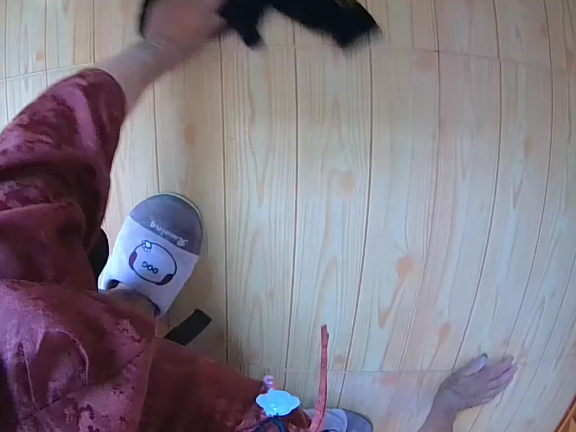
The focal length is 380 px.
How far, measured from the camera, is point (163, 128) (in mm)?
506

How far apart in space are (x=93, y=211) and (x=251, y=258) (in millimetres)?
314

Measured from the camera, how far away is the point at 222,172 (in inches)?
20.41

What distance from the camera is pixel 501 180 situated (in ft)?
1.620

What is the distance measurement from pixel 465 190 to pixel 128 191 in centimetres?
50.0

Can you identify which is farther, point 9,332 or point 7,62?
point 7,62

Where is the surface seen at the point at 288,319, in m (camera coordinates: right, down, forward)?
(0.005, 0.161, 0.579)

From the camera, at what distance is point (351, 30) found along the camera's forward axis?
452 millimetres

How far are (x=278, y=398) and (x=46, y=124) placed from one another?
0.271 m

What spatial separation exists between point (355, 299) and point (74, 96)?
1.524 ft

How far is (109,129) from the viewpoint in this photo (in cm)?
31.1

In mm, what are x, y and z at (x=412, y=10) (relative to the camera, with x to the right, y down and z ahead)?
(183, -269, 439)

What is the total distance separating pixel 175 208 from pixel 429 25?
1.448ft

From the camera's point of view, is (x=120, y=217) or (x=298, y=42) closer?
(x=298, y=42)

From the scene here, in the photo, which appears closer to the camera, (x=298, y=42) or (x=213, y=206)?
(x=298, y=42)

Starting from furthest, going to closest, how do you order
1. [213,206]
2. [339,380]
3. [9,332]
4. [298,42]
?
1. [339,380]
2. [213,206]
3. [298,42]
4. [9,332]

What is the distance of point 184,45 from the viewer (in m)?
0.413

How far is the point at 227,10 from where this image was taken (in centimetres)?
44.9

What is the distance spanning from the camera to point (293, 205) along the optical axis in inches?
20.69

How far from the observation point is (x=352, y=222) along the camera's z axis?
527mm

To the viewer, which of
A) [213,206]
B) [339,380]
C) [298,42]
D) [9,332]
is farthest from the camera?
[339,380]

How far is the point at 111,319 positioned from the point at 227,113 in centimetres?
37.9

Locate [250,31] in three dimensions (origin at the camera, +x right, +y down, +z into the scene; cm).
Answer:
(-4.2, -24.3, 45.8)
